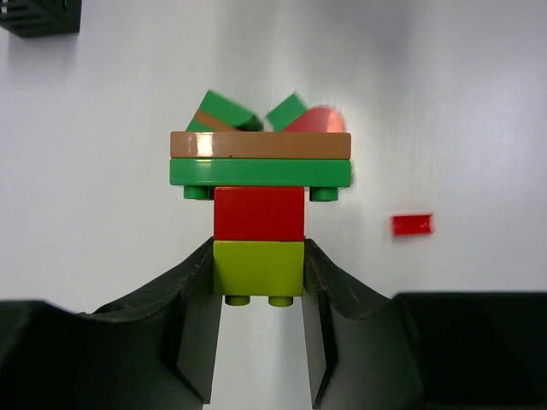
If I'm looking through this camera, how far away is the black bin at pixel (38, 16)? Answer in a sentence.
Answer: The depth is 331 mm.
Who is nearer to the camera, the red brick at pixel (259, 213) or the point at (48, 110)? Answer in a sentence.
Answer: The closer one is the red brick at pixel (259, 213).
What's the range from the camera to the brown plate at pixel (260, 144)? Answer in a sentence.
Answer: It's about 117 mm away.
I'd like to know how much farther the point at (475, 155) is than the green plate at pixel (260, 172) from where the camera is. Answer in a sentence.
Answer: My estimate is 147 mm.
